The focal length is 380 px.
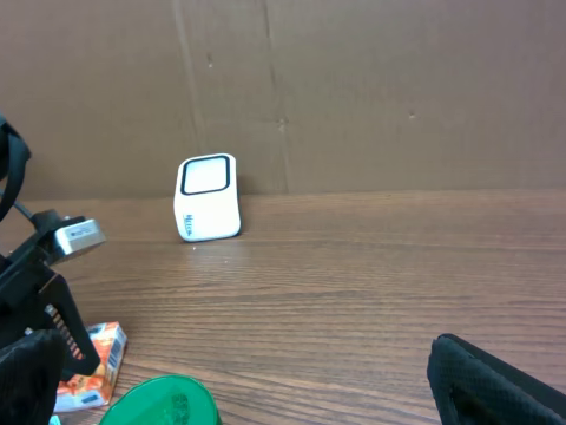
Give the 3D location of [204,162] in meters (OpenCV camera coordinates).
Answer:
(-0.120, -0.077, 0.577)

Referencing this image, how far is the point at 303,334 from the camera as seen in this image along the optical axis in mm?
356

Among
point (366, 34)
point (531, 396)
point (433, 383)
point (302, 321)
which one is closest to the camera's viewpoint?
point (531, 396)

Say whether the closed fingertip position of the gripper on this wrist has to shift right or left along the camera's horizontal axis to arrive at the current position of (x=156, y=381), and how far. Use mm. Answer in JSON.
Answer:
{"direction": "left", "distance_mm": 64}

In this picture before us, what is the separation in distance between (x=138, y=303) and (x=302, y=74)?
388 mm

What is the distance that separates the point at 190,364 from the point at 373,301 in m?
0.185

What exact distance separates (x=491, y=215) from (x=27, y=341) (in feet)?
1.778

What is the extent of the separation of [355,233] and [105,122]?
49.4cm

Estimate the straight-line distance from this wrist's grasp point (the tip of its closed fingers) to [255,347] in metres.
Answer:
0.267

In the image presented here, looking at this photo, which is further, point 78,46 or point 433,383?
point 78,46

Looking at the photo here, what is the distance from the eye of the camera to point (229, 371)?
0.325 metres

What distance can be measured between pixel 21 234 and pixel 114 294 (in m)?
0.329

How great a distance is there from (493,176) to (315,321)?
0.370 meters

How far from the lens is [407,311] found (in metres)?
0.371

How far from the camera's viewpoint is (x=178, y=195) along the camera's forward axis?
53.1cm

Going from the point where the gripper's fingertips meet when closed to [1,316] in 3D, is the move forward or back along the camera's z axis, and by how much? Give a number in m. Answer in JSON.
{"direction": "forward", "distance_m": 0.145}

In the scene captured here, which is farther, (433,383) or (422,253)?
(422,253)

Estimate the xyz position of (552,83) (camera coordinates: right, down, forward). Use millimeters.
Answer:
(334, -161, 505)

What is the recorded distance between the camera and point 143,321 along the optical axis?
0.392 m

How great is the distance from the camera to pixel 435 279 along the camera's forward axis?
0.409 metres

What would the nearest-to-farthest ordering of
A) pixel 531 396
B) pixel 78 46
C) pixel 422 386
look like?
1. pixel 531 396
2. pixel 422 386
3. pixel 78 46

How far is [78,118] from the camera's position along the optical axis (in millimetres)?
690

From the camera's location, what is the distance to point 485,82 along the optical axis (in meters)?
0.520

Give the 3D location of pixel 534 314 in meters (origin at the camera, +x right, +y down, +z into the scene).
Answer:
(0.218, 0.089, 0.352)

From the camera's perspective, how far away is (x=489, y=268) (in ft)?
1.365

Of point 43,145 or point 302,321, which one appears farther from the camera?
point 43,145

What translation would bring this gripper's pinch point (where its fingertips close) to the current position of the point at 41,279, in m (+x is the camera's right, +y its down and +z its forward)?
(-0.166, 0.014, 0.168)
